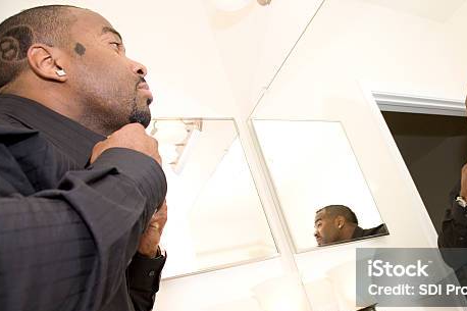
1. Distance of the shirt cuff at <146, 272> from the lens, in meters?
approx. 1.141m
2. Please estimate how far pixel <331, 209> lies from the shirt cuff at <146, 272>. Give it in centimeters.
approx. 65.8cm
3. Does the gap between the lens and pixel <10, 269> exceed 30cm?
yes
